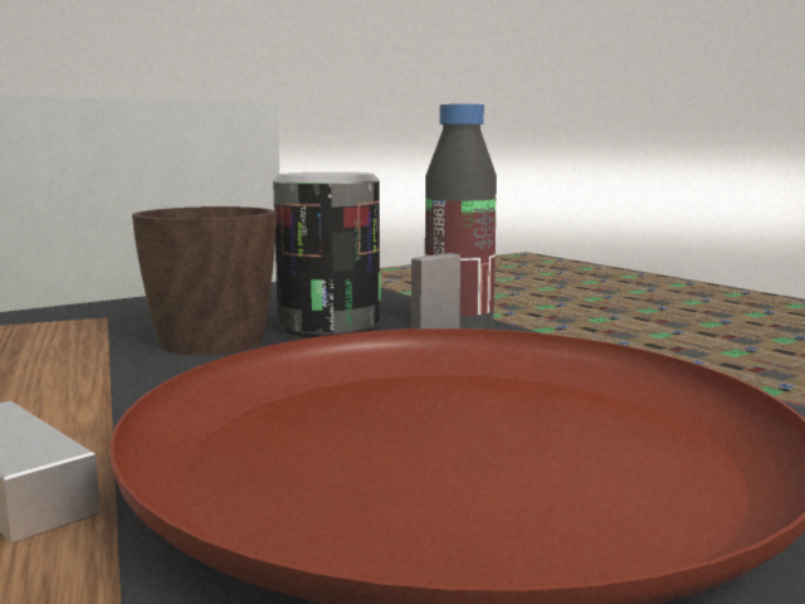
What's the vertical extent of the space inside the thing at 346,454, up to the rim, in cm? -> 2.1
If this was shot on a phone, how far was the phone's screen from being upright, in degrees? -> 12
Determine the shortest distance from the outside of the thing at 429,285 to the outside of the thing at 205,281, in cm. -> 9.5
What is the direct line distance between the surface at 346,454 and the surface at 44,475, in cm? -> 11.5
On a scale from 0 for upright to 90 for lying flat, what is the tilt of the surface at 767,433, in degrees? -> 50
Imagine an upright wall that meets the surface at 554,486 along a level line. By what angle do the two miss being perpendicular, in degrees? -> 0
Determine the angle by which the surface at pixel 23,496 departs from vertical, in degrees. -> 0
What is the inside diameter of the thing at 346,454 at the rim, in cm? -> 26.8
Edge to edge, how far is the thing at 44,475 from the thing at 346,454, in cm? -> 0.5
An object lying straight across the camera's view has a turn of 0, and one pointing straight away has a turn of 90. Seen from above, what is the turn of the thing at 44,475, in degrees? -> 45
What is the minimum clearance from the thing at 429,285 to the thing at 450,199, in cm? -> 3.2
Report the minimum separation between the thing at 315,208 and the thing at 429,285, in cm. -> 6.3
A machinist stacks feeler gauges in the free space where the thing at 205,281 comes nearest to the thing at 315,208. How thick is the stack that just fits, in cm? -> 0.4
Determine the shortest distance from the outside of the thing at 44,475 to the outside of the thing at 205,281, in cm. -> 15.7
